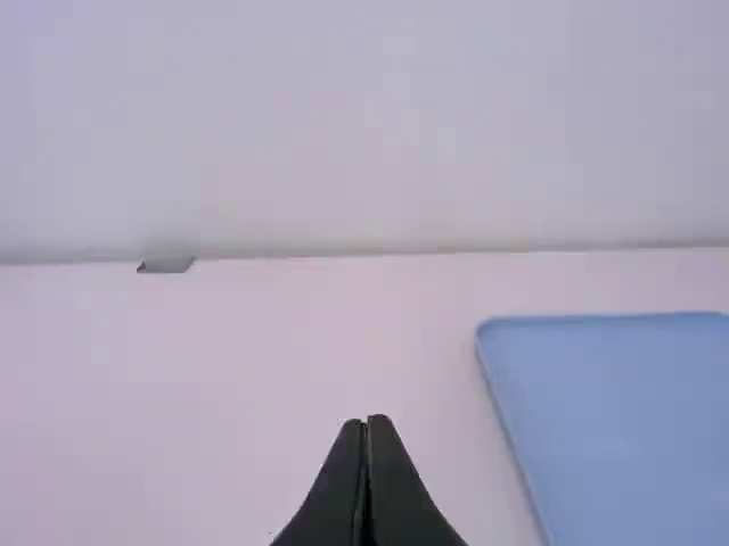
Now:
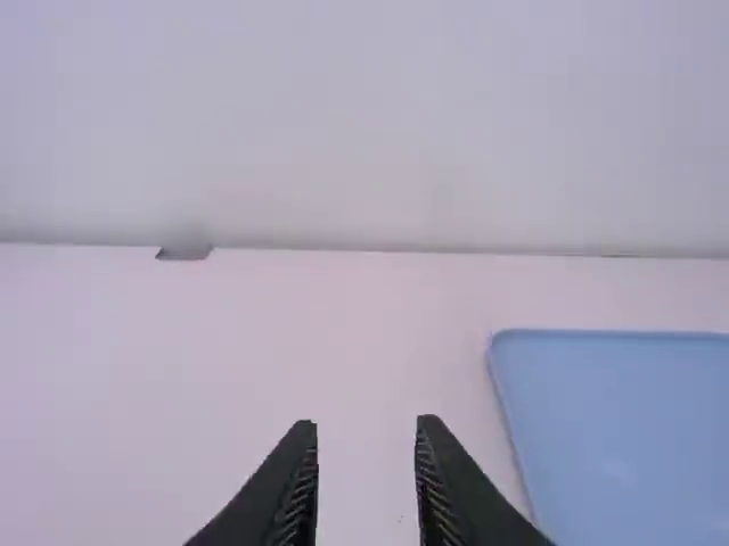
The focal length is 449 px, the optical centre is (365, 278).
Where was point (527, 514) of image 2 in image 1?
[524, 495]
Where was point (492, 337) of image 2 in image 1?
[478, 326]
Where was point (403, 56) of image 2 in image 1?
[375, 59]
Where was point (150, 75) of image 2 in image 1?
[128, 89]
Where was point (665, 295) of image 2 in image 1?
[651, 281]
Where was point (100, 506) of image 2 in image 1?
[73, 512]
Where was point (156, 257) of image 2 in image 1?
[138, 271]
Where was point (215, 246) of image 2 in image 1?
[198, 258]
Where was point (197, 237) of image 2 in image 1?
[180, 251]
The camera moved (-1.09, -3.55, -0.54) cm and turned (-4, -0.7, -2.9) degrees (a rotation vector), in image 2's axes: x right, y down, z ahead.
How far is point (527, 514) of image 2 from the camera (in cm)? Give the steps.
Match in image 1: (524, 495)
Lens distortion: small
With the camera's turn undone = (524, 495) rotated by (4, 0.7, 2.9) degrees = (515, 466)
Disparity in y = 466 - 514 = -48 px
Pixels from centre = 466 - 278 = 188 px
Depth = (focal length * move down - pixels from centre * move ahead) / disparity = (449 * (-3.55) - 188 * (-0.54)) / (-48) = (-1593.95 - (-101.52)) / (-48) = -1492.43 / (-48) = 31.1 cm
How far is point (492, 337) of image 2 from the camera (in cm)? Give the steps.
Match in image 1: (478, 326)
Lens distortion: small
With the camera's turn undone = (478, 326) rotated by (4, 0.7, 2.9) degrees = (481, 300)
Disparity in y = 300 - 337 = -37 px
Pixels from centre = 300 - 278 = 22 px
Depth = (focal length * move down - pixels from centre * move ahead) / disparity = (449 * (-3.55) - 22 * (-0.54)) / (-37) = (-1593.95 - (-11.88)) / (-37) = -1582.07 / (-37) = 42.8 cm
